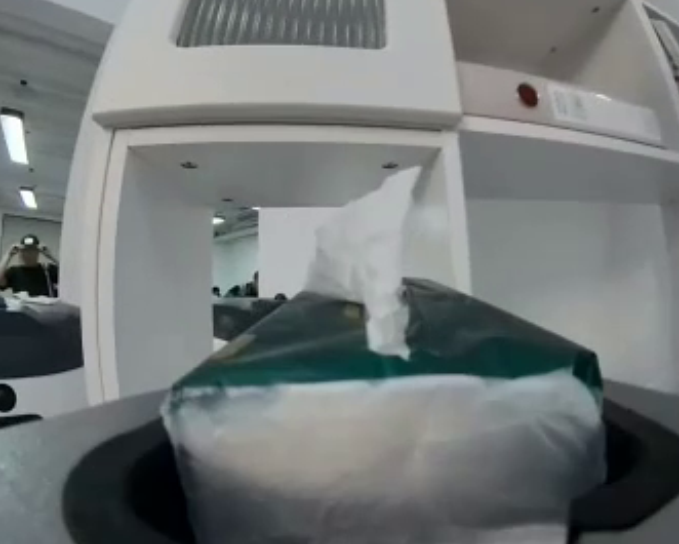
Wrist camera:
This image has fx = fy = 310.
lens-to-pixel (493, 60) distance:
0.493m
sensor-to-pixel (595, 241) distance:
0.652m
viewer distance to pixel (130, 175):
0.220m
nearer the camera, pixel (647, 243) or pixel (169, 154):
pixel (169, 154)
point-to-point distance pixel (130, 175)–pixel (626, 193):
0.713m
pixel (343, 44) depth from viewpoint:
0.210m
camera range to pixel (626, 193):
0.407m
